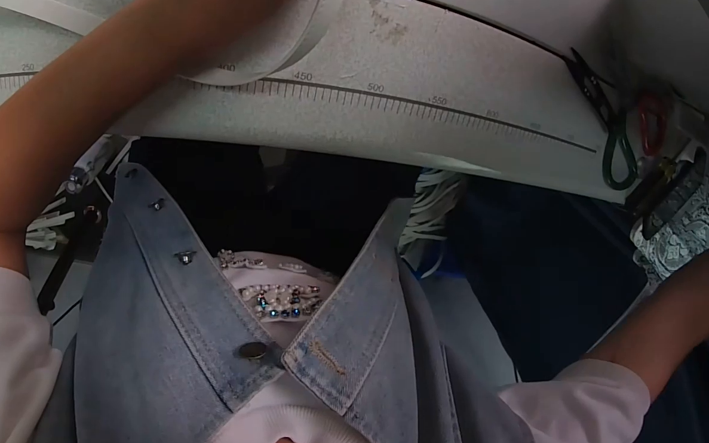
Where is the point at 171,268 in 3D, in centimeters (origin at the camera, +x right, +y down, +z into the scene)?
(-12.6, 3.4, 23.1)

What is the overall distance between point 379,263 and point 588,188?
26.3 cm

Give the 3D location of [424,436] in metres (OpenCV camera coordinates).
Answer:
(0.046, 0.129, 0.192)

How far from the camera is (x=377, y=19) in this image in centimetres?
20.8

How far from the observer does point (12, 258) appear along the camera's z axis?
0.589ft

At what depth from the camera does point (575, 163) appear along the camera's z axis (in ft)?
1.050

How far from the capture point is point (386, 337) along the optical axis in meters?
0.226

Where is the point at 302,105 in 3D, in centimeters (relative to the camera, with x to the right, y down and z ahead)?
(-3.3, -7.7, 23.4)

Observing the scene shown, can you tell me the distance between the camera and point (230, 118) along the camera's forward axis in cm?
22.7

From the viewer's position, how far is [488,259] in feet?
3.143

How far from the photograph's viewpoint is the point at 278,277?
0.279m

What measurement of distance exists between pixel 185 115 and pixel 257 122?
1.96 inches

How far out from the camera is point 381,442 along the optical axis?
176mm

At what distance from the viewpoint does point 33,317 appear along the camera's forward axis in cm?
14.7
